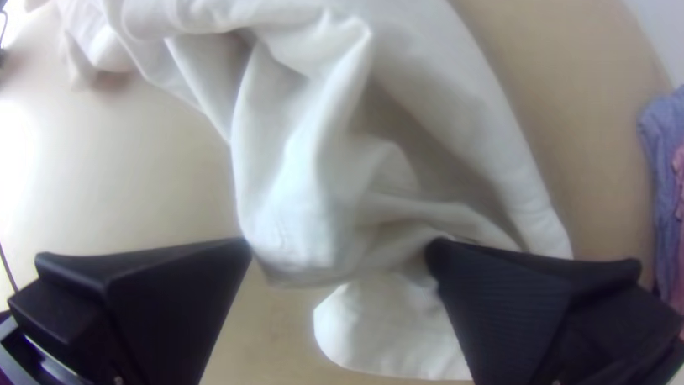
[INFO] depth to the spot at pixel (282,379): 5.8 inches
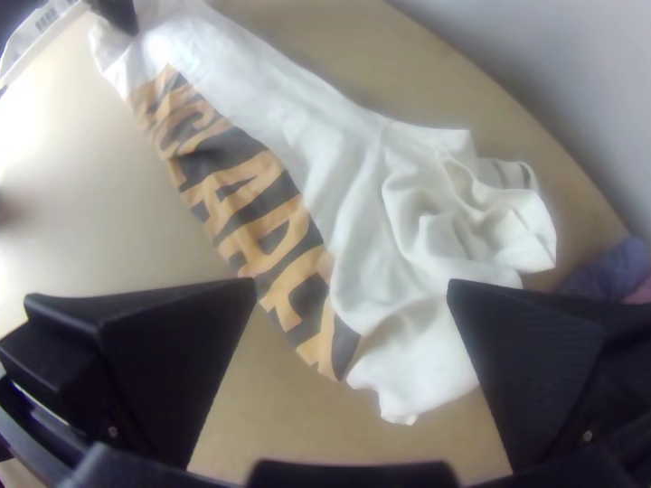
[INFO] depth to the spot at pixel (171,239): 10.4 inches
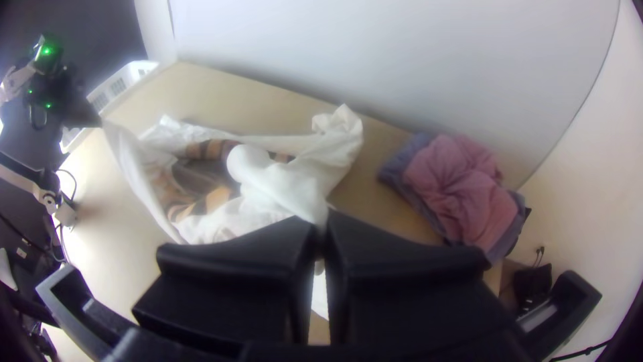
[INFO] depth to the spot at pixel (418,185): 15.0 inches
